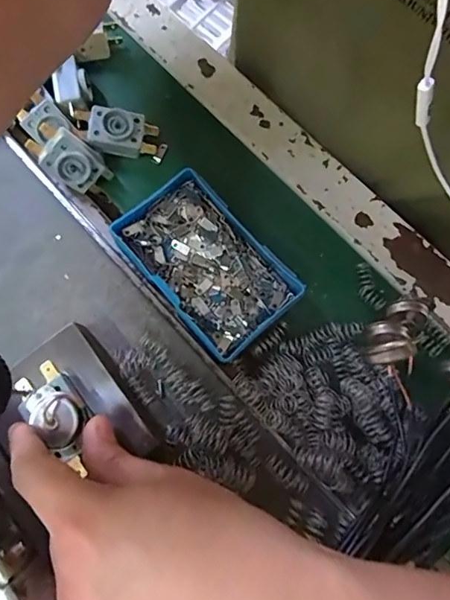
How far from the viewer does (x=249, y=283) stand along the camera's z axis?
1.006 ft

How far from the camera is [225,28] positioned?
59.0cm

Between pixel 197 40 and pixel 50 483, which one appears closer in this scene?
pixel 50 483

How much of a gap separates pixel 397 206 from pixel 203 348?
0.172 m

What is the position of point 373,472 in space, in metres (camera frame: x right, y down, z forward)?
(0.085, 0.099, 0.281)

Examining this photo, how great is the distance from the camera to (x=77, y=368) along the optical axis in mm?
252

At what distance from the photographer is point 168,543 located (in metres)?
0.160

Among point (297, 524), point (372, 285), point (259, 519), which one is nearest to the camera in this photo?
point (259, 519)

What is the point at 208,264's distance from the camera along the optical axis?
1.016ft

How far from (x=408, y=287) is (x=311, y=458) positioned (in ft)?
0.434

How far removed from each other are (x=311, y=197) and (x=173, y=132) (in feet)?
0.374

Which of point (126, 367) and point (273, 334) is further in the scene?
point (273, 334)

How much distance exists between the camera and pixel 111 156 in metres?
0.329

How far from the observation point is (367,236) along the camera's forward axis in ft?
1.053

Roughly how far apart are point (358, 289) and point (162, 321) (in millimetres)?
134

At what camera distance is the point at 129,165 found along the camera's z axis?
0.330 meters

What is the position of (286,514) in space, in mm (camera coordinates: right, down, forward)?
(32, 112, 256)

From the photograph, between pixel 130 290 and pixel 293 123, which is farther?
pixel 293 123

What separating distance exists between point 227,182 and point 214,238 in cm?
5.7

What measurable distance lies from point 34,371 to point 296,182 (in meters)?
0.212

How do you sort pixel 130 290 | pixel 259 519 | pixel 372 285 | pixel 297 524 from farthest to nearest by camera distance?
pixel 372 285, pixel 130 290, pixel 297 524, pixel 259 519

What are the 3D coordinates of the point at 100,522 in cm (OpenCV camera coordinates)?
(-4.4, 7.8, 16.9)

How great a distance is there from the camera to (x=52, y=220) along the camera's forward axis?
0.286 m
